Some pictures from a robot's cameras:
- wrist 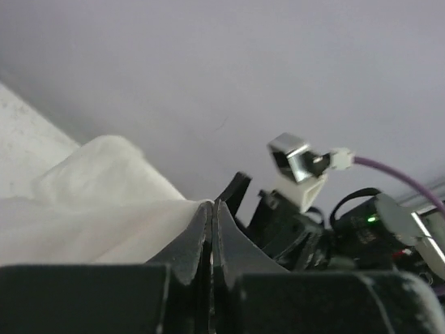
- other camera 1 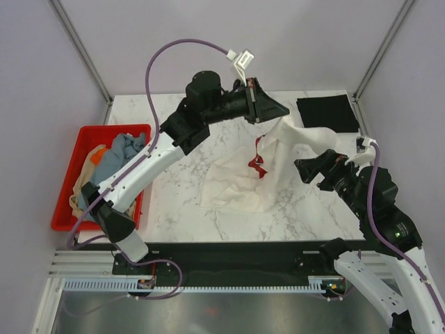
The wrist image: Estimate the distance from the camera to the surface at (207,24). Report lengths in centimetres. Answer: 56.4
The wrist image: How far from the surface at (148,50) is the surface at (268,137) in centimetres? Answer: 30.2
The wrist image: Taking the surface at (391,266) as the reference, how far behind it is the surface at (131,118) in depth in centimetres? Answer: 39.1
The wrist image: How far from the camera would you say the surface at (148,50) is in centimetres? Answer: 61.0
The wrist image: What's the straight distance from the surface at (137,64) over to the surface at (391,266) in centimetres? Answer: 55.2
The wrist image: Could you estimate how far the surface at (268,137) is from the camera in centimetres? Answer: 68.8
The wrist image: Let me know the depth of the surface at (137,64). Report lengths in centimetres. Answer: 63.0
